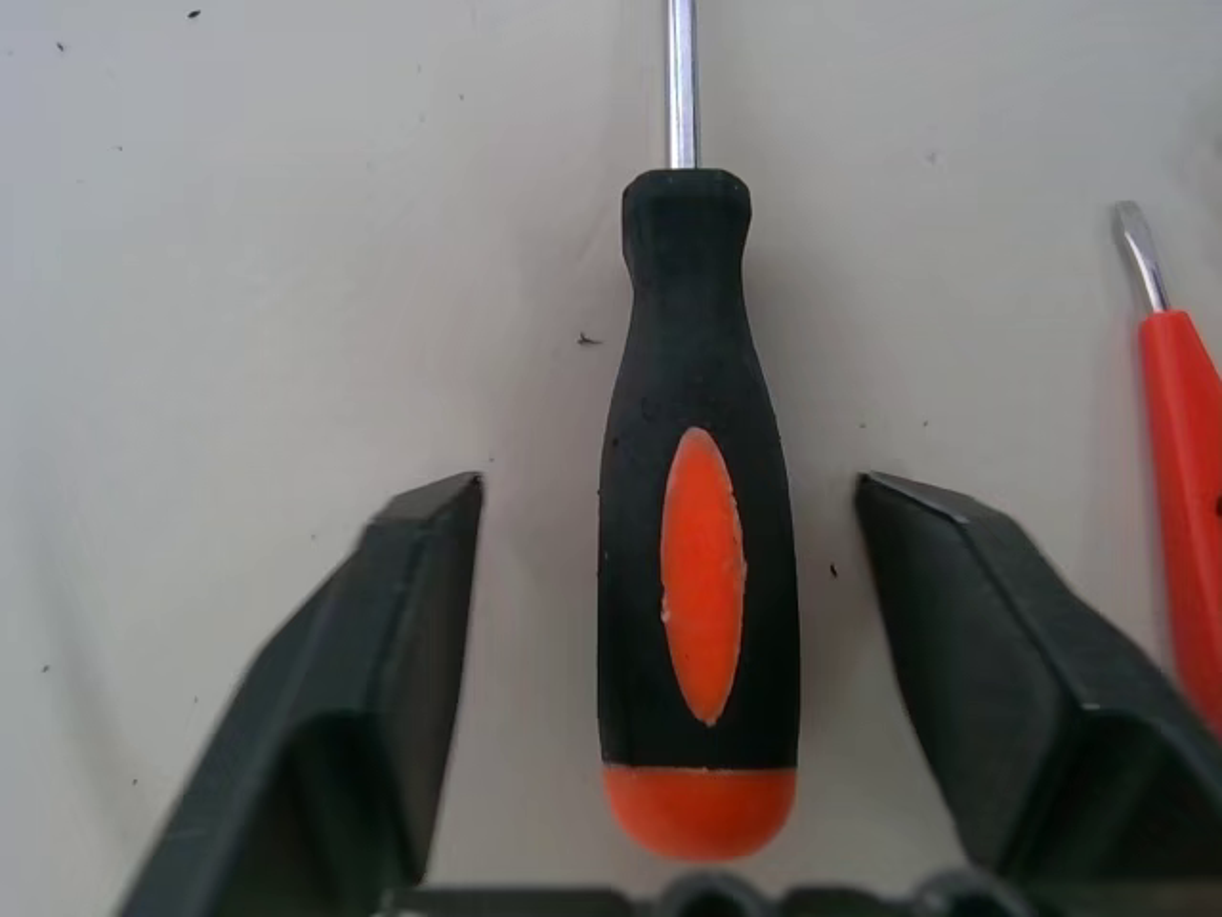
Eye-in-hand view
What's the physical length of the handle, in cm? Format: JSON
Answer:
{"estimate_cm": 8.1}
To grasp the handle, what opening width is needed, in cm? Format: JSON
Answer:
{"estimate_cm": 2.1}
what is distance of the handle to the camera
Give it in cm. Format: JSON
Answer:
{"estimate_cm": 8.1}
